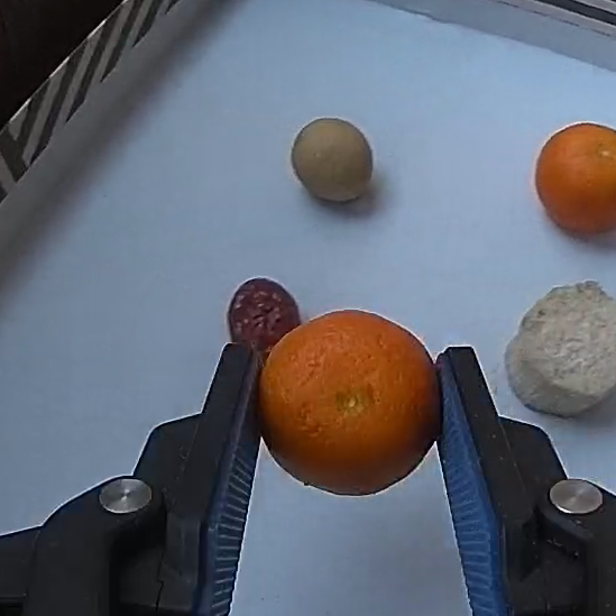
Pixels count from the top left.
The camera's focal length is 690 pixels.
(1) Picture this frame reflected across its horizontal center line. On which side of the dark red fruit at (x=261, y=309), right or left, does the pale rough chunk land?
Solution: right
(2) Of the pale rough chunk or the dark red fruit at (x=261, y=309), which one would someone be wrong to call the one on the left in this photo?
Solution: the pale rough chunk
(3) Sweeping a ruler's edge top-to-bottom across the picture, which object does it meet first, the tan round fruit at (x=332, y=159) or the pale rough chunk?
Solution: the tan round fruit
